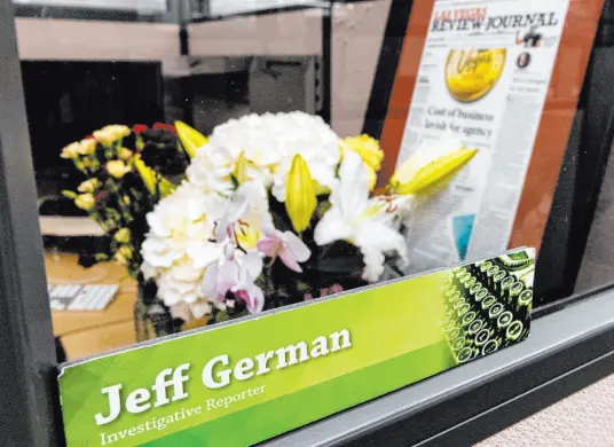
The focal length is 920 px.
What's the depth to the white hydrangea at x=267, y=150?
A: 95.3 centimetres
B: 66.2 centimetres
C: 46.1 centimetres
A: 95.3 centimetres
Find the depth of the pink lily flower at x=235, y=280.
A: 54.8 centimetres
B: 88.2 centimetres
B: 88.2 centimetres
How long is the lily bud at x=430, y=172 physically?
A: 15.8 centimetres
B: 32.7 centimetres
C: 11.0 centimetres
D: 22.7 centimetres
C: 11.0 centimetres
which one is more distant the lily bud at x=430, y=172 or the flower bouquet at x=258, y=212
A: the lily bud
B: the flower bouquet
A: the lily bud
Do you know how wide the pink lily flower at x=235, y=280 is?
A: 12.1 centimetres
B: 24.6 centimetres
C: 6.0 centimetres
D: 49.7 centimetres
C: 6.0 centimetres
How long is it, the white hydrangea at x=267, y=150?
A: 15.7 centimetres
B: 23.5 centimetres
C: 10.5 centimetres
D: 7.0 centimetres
A: 15.7 centimetres
